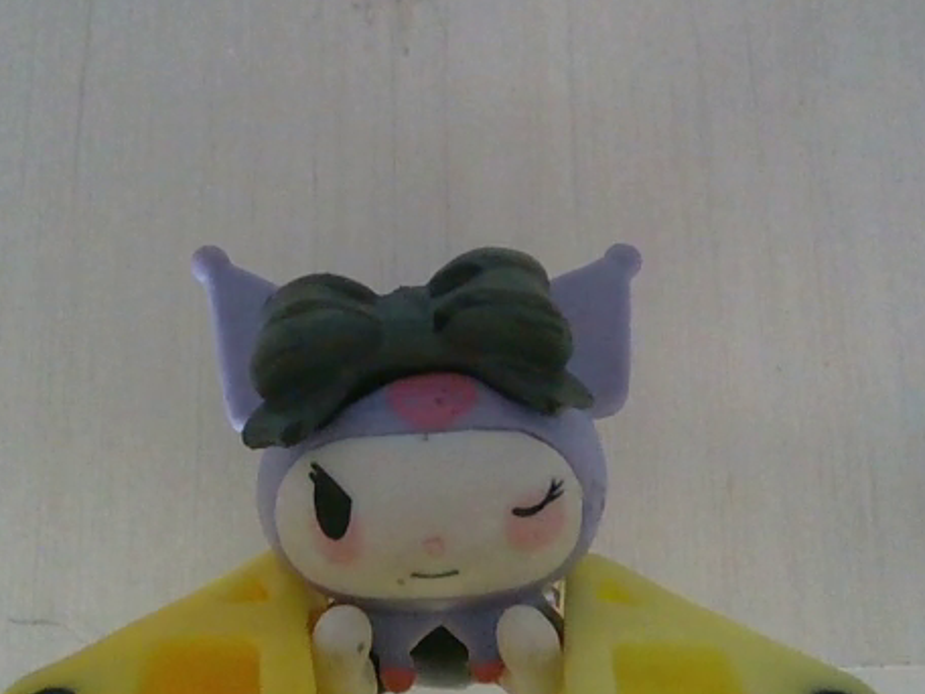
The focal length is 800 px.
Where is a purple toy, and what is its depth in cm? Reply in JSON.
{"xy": [431, 471], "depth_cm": 7.1}
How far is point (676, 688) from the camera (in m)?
0.07
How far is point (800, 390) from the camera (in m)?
0.13
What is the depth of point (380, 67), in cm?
13.0
